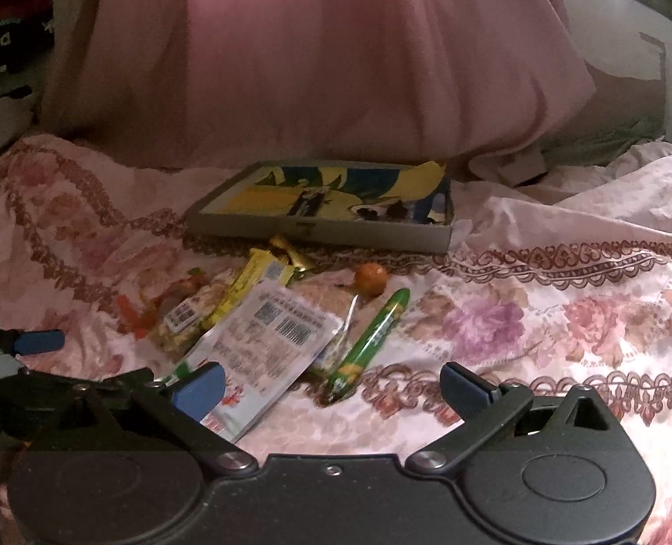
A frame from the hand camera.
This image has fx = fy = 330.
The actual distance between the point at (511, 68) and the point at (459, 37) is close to 0.10 meters.
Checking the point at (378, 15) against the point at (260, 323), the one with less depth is the point at (260, 323).
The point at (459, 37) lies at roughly 0.43 meters from the camera.
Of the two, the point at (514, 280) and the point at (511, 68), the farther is the point at (511, 68).
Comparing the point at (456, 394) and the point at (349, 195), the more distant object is the point at (349, 195).
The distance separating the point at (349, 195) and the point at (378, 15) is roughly 0.35 meters.
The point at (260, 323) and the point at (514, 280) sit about 0.25 meters from each other.
